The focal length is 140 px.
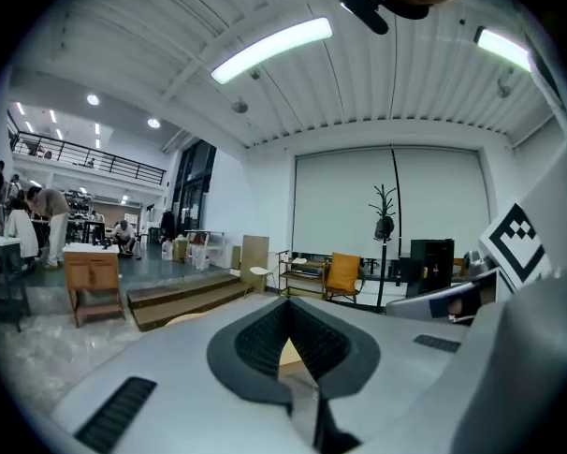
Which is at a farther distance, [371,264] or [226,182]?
[226,182]

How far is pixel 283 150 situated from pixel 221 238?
94.16 inches

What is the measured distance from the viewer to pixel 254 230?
282.0 cm

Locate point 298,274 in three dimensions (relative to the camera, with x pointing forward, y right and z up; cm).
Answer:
(220.4, 24.6, -77.1)

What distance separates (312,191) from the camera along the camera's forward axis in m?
2.535

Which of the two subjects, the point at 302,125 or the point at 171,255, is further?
the point at 171,255

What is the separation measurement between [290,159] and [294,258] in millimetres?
1878

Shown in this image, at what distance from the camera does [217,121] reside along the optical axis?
2.085m

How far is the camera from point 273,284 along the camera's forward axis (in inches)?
98.77

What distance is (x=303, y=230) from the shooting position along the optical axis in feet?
8.336

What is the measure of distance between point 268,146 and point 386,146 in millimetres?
2261

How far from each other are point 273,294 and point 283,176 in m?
2.208

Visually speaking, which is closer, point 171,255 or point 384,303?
point 384,303

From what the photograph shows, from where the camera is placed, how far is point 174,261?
110.53 inches

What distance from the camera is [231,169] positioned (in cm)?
335.9

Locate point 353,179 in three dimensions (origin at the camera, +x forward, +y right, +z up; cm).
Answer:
(221.1, 119.0, 82.3)

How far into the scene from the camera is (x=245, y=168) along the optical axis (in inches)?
122.84

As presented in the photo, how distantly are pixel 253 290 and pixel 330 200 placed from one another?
2163mm

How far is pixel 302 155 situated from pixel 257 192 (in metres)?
1.193

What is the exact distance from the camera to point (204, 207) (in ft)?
14.299

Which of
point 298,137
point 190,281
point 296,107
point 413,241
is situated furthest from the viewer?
point 298,137

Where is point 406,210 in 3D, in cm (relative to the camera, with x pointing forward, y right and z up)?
(177.2, 190.6, 26.6)

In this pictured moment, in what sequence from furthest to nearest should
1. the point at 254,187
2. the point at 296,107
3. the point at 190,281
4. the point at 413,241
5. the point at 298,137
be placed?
1. the point at 254,187
2. the point at 298,137
3. the point at 190,281
4. the point at 296,107
5. the point at 413,241
